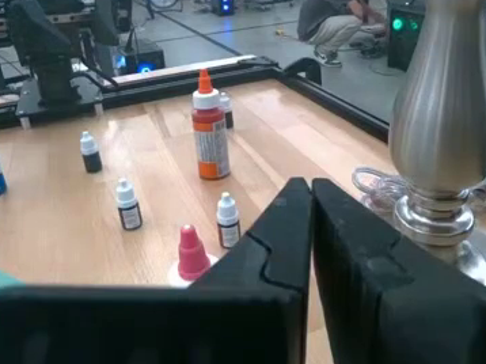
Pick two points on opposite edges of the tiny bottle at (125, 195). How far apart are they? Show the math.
Real size ≈ 4.8 cm
Edge pixels: (121, 178), (133, 228)
Apparent size = √((133 - 121)² + (228 - 178)²) = 51 px
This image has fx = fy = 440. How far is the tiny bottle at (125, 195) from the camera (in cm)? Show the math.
Distance from the camera = focal length · real size / apparent size = 440 · 4.8 / 51 = 41.4 cm
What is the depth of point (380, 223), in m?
0.08
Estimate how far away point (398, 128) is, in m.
0.25
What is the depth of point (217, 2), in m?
4.36
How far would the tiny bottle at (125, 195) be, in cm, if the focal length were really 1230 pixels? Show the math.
Distance from the camera = focal length · real size / apparent size = 1230 · 4.8 / 51 = 115.8 cm
